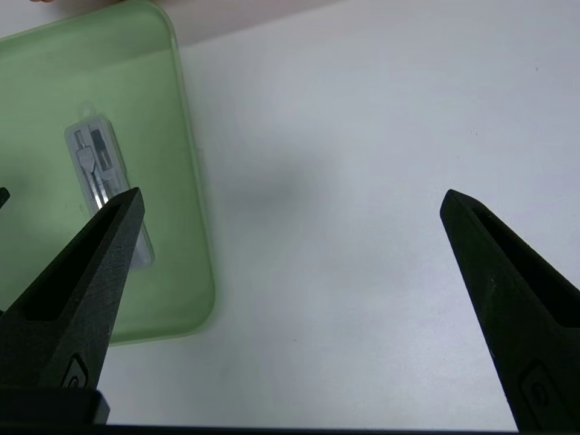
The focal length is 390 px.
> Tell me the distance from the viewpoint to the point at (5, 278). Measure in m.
0.317 m
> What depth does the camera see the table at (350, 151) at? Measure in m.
0.298 m
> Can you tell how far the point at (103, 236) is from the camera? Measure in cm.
9.3 cm
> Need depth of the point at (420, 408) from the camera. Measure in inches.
11.3 in
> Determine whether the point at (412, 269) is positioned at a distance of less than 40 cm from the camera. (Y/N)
Y
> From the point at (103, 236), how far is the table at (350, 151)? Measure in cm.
23.0 cm
